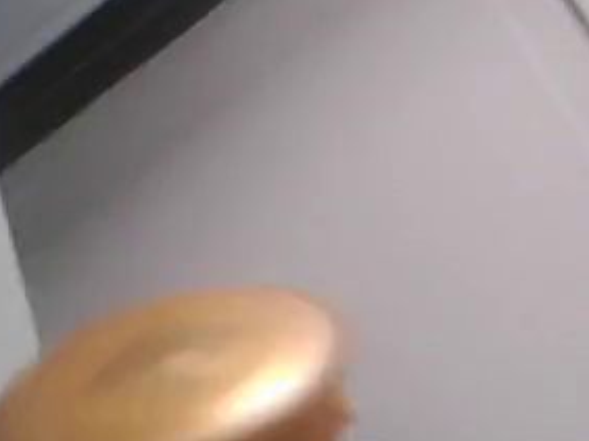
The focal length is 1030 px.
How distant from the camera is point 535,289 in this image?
953mm

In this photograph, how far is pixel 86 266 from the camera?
4.123 feet

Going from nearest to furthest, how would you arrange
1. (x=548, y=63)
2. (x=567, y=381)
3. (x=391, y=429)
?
(x=567, y=381), (x=391, y=429), (x=548, y=63)

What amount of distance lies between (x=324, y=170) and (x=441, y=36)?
0.19 m

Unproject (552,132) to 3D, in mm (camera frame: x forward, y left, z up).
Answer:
(1003, -253, 86)

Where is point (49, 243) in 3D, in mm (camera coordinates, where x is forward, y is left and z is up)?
(1306, 307, -29)

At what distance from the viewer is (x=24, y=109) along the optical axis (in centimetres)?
135.0

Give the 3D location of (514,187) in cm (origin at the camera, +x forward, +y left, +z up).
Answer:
(100.1, -21.6, 3.3)

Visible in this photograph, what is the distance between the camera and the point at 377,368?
1.00 m

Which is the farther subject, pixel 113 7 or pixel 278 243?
pixel 113 7

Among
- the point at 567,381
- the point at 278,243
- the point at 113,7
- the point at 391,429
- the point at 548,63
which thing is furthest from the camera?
the point at 113,7

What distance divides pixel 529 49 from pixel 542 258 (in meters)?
0.23

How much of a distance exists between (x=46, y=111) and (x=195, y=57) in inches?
8.62

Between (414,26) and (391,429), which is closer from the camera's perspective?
(391,429)

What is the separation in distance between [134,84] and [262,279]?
36.2 cm

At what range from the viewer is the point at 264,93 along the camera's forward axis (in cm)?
120.9

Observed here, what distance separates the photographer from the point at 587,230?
3.114 ft

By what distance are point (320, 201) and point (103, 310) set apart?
29.9cm

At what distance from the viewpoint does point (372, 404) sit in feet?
3.23

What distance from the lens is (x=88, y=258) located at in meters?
1.26

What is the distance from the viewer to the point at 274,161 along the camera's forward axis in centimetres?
116.4

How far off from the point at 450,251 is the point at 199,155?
360 mm
